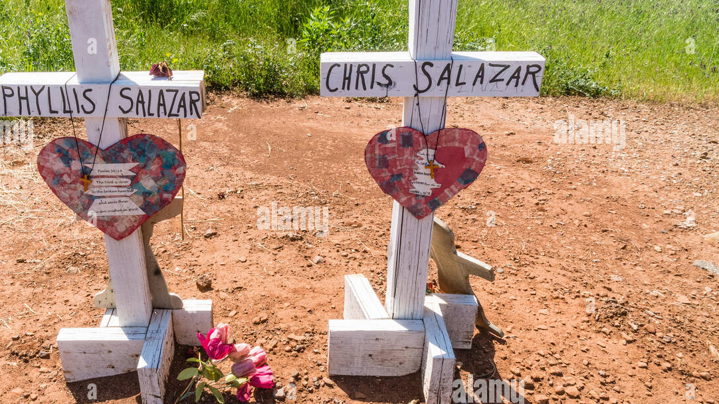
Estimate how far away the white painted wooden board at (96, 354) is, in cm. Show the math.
Opposite edges: (56, 343), (144, 340)
True size ≈ 37.7 cm
Apparent size = sqrt((144 - 56)^2 + (343 - 340)^2) = 88 px
Focal length ≈ 600 px
Depth = focal length * true size / apparent size = 600 * 37.7 / 88 = 257.0 cm
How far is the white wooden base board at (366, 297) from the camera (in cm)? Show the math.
Opposite edges: (361, 273), (361, 319)
True size ≈ 21.4 cm
Apparent size = 319 - 273 = 46 px
Depth = focal length * true size / apparent size = 600 * 21.4 / 46 = 279.1 cm
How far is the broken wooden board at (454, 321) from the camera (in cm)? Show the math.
Opposite edges: (453, 294), (453, 348)
True size ≈ 25.0 cm
Apparent size = 348 - 294 = 54 px
Depth = focal length * true size / apparent size = 600 * 25.0 / 54 = 277.8 cm
